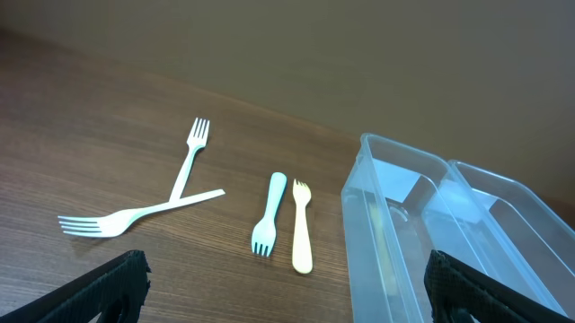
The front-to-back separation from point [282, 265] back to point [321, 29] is 0.22 meters.
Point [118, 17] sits 0.53 meters from the camera.
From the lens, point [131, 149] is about 0.38 meters away.
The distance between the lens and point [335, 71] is 0.56 meters.
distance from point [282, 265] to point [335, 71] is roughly 0.39 meters
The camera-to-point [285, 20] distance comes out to 0.52 meters.
